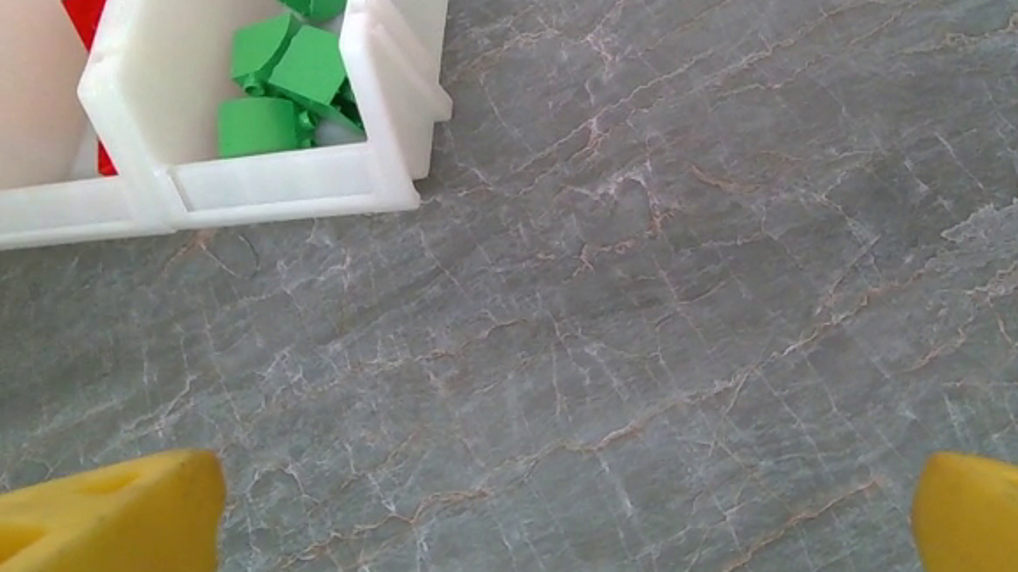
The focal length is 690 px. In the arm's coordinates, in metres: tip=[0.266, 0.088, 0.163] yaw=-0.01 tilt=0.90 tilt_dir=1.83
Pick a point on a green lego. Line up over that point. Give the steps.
Green lego: at (264, 123)
Going straight down, the gripper lands at: (713, 505)
Offset right in the picture ~ -0.182 m
Offset up in the picture ~ 0.158 m
Picture right, in the arm's axes = (cos(yaw), sin(yaw)) = (cos(-0.01), sin(-0.01)) = (1.000, -0.010)
Picture up, in the arm's axes = (-sin(yaw), cos(yaw)) = (0.010, 1.000)
Move = offset right * picture right + offset up * picture up = -0.182 * (1.000, -0.010) + 0.158 * (0.010, 1.000) = (-0.180, 0.160) m
Goal = tip + move = (0.266, 0.088) + (-0.180, 0.160) = (0.086, 0.248) m
Distance to move = sqrt((-0.180)**2 + 0.160**2) = 0.241 m
Lined up already (within 0.02 m)? 0.241 >= 0.02, so no
